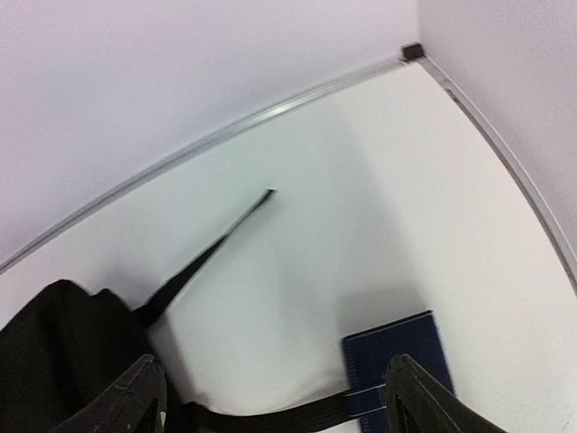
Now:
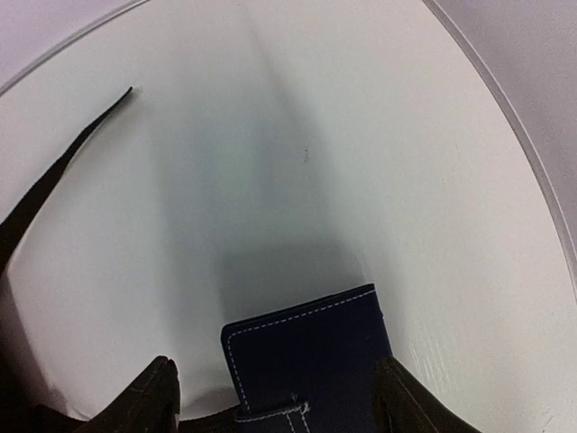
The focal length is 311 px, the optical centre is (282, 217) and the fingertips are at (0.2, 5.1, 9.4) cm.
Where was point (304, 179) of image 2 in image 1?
[389, 246]
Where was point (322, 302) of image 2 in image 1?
[399, 322]
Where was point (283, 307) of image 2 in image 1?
[376, 326]
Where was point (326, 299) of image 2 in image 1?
[402, 320]
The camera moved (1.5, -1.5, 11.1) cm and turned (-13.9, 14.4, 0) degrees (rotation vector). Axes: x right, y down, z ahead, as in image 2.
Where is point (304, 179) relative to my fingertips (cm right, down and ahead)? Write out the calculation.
Same point in image 1: (389, 246)
Lens distortion: small
With the camera's turn undone = (389, 246) rotated by (13.9, -14.4, 0) degrees = (307, 170)
Shift in y = 170 - 179 = -9 px, too small to triangulate
Depth by eye ≈ 16.5 cm
Right of the camera = (x - centre x) · depth / focal length = (304 - 282) · 16.5 / 311 = 1.2 cm
Down from the camera = (y - centre y) · depth / focal length = (179 - 217) · 16.5 / 311 = -2.0 cm
Offset = (right, down, depth) - fingertips = (1.2, -2.0, 16.5) - (0.2, 5.1, 9.4) = (1.0, -7.1, 7.1) cm
Is that point where the fingertips would close? no
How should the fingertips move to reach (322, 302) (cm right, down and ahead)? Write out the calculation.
Same point in image 1: (399, 322)
Lens distortion: too large to triangulate
Depth by eye ≈ 13.3 cm
Right of the camera ≈ 1.8 cm
Down from the camera ≈ 3.8 cm
Offset = (right, down, depth) - fingertips = (1.8, 3.8, 13.3) - (0.2, 5.1, 9.4) = (1.6, -1.3, 3.9) cm
Is that point where the fingertips would close? no
